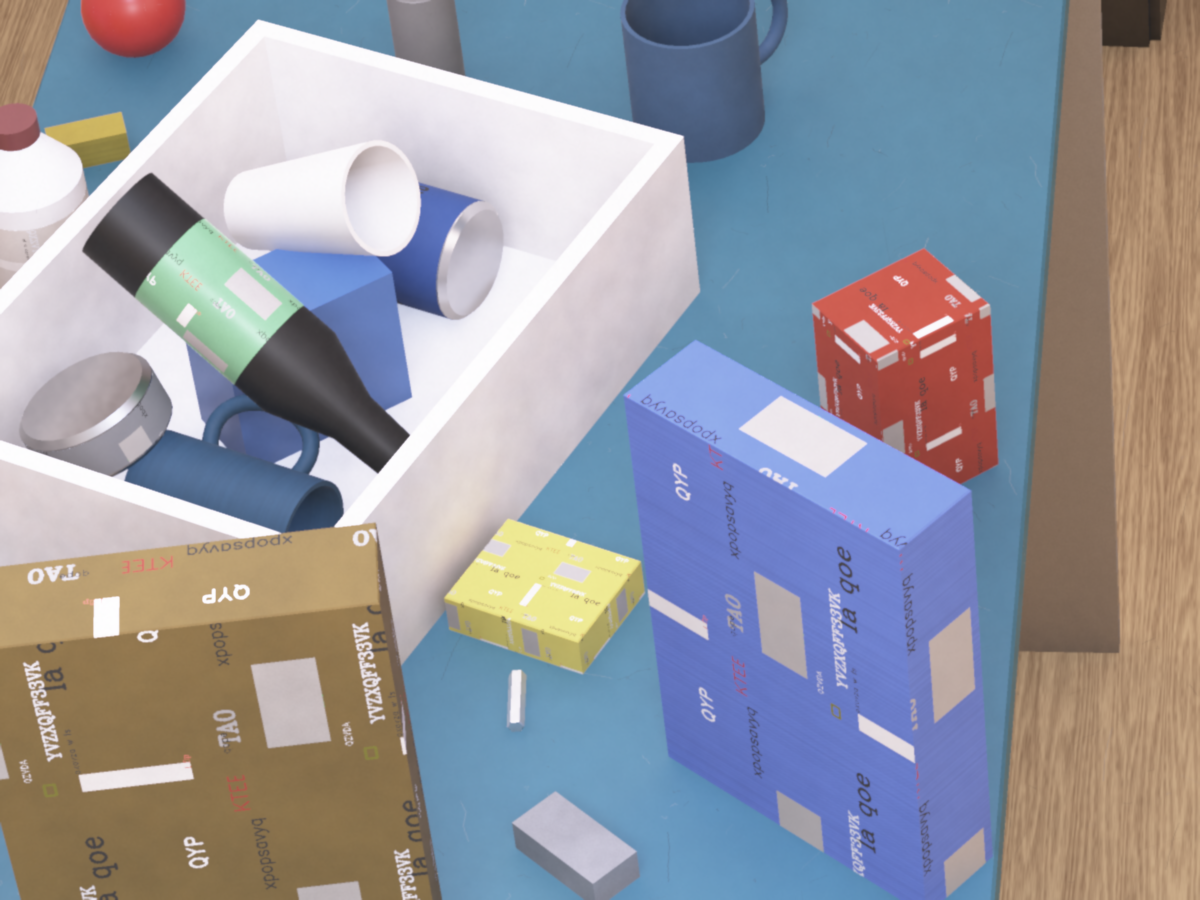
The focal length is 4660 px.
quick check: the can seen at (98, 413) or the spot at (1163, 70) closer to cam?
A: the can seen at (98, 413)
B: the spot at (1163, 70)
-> A
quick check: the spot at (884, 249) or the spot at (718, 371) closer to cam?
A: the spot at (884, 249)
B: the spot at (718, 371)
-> B
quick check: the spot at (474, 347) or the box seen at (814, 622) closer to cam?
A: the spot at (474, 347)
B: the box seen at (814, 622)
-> B
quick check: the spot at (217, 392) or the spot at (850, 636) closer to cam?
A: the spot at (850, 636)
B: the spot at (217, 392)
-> A
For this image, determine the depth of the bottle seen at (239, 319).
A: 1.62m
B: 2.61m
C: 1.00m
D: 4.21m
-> B
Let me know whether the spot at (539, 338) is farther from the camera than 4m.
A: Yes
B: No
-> B
